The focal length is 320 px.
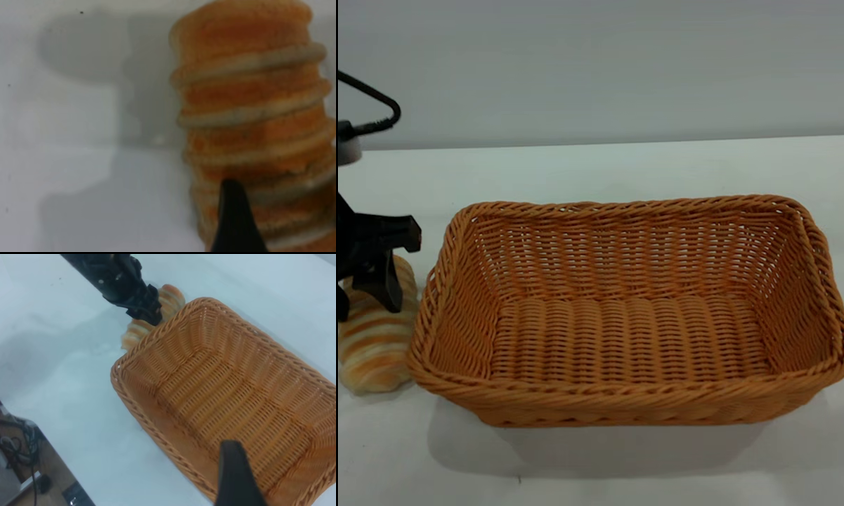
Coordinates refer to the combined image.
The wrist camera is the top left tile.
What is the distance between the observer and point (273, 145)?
0.380 ft

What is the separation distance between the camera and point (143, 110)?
149mm

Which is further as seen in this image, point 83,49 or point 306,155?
point 83,49

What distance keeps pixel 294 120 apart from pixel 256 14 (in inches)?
1.63

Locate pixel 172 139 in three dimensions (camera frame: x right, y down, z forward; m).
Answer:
(0.001, 0.005, 0.153)

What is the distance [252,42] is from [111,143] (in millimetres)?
75

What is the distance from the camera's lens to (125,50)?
0.474ft

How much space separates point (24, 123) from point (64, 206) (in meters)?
0.041

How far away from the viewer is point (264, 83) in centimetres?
11.6

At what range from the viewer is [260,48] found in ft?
0.389

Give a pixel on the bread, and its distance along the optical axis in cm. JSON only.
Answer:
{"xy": [251, 121], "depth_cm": 11.6}

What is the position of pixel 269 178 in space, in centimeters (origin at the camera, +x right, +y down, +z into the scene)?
(3.5, 1.8, 11.8)

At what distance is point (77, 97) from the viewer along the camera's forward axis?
144 mm

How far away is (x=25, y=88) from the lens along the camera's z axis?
0.458 feet

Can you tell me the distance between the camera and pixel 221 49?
12.1 cm

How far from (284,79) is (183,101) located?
39 millimetres

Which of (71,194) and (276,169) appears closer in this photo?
(276,169)
